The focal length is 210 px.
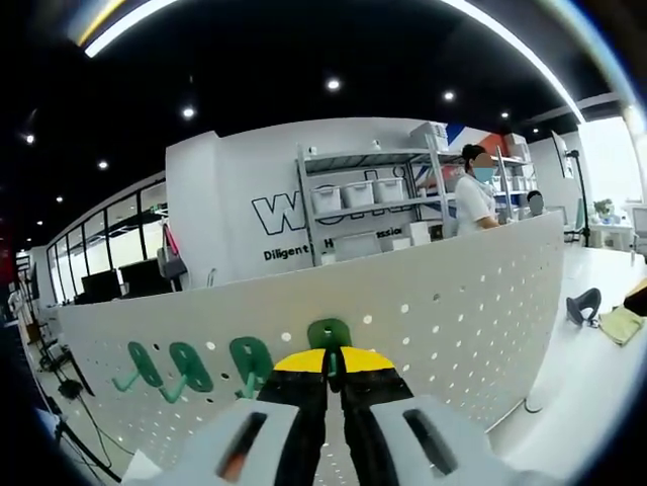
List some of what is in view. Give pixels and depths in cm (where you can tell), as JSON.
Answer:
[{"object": "white pegboard", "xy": [445, 305], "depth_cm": 13.5}, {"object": "green hook", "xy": [330, 337], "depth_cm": 11.6}, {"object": "shelving rack", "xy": [372, 206], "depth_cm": 202.6}, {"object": "white table", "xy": [592, 376]}]

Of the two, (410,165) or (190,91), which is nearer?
(190,91)

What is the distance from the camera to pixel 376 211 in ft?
8.69

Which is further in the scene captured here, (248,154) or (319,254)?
(248,154)

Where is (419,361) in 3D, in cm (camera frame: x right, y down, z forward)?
(6.9, 8.7, 13.6)

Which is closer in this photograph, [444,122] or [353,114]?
[353,114]

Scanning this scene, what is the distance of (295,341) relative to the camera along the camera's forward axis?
0.394 ft

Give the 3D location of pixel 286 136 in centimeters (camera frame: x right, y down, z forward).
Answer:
(-53.7, -142.4, 243.1)

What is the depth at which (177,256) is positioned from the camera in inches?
78.50

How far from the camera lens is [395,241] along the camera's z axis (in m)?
2.31

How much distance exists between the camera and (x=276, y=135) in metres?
2.41

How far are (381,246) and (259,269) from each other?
1512 mm

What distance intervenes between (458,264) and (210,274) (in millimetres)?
2496

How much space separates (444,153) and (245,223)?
257.8 centimetres

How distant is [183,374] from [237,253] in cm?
252.9

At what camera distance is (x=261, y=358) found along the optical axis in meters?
0.12

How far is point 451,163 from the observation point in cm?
248.4

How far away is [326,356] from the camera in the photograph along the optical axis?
0.10 m
